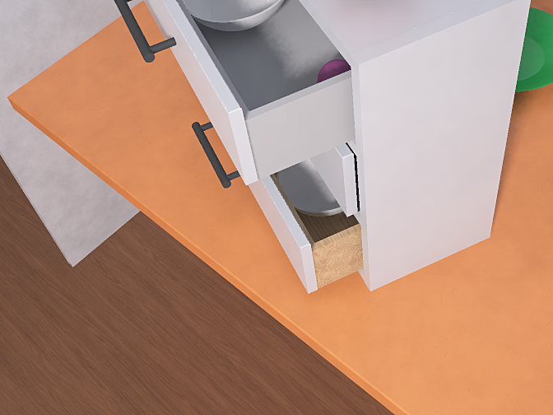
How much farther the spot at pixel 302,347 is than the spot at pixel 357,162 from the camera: 886 mm.
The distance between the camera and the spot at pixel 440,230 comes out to 830 mm.
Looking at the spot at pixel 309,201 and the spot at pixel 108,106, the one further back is the spot at pixel 108,106.
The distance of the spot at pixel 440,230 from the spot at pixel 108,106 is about 537 mm.
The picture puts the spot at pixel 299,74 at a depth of 750 mm.
